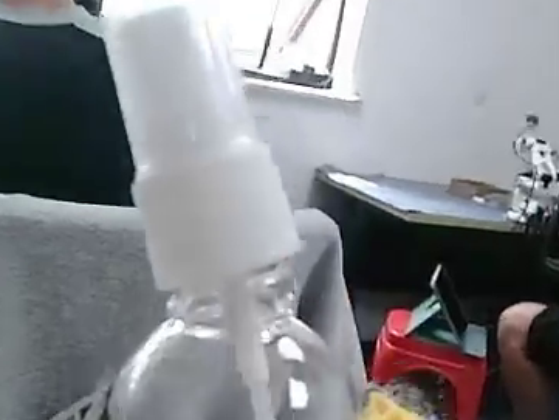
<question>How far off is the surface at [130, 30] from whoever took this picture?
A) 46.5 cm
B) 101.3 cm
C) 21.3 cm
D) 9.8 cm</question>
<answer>D</answer>
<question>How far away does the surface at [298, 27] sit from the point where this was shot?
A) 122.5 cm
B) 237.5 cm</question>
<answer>B</answer>
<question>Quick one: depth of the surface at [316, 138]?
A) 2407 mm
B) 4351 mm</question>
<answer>A</answer>
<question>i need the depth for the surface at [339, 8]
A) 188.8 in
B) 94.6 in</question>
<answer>B</answer>
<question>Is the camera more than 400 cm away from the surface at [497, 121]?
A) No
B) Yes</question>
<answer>A</answer>
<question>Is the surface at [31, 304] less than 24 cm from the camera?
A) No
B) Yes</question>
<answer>A</answer>
